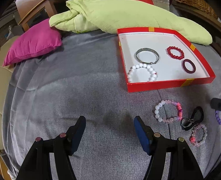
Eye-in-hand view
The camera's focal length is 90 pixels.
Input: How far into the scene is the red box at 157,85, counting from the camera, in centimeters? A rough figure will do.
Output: Roughly 15 cm
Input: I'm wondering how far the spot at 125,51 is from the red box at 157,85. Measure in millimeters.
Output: Roughly 142 mm
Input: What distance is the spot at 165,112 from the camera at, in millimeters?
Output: Roughly 134 mm
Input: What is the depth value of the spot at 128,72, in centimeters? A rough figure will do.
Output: Roughly 19 cm
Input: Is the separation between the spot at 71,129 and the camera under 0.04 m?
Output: No
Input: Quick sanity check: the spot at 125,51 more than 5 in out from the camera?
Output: Yes
